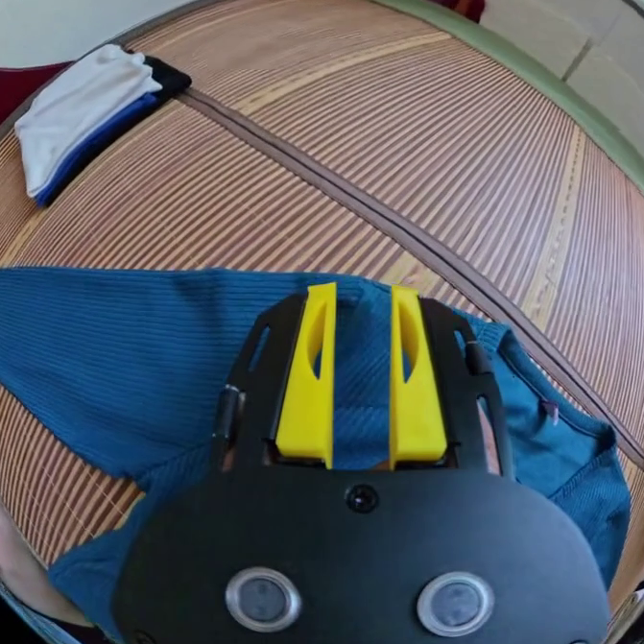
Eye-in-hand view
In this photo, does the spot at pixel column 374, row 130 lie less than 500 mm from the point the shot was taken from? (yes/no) Yes.
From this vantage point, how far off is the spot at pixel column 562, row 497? 174 mm.
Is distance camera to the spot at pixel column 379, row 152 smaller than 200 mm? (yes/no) No.
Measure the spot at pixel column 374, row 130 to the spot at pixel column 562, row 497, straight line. 497 mm.
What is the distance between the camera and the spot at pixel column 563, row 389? 210 mm.
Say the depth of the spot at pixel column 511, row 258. 247 mm.
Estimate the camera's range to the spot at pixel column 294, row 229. 249 mm.
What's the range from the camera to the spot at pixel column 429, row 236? 249 mm.
